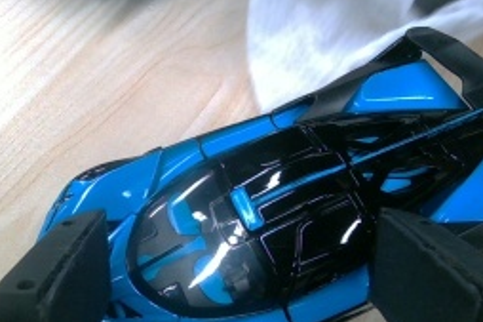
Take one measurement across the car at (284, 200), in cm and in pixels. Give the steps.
True size ≈ 6.1 cm
Edge pixels: (245, 121), (344, 319)
Size in pixels = √((344 − 245)² + (319 − 121)²) = 221 px
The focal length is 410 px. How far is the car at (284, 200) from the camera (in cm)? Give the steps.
Depth = focal length × true size / size in pixels = 410 × 6.1 / 221 = 11.3 cm
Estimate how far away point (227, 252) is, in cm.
10.1
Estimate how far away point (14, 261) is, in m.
0.130
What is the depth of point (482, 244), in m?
0.101
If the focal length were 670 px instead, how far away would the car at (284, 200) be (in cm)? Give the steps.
Depth = focal length × true size / size in pixels = 670 × 6.1 / 221 = 18.5 cm
